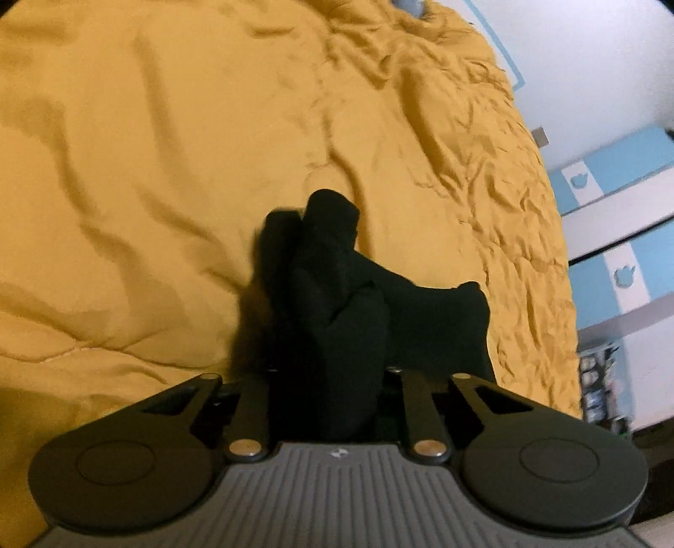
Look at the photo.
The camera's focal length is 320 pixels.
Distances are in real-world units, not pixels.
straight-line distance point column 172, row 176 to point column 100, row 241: 50 millimetres
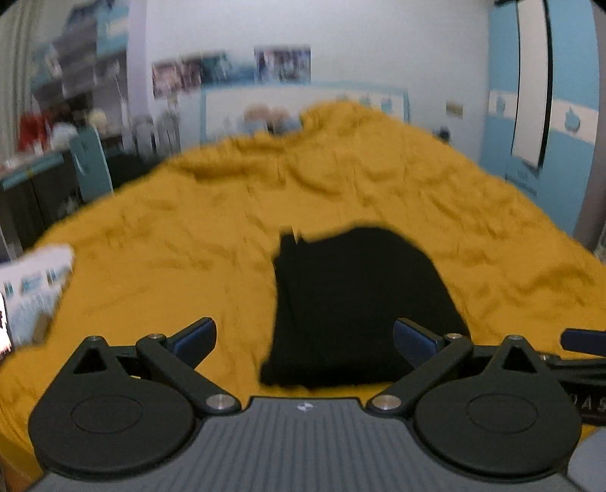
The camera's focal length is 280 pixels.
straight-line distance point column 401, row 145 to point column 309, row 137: 478 millimetres
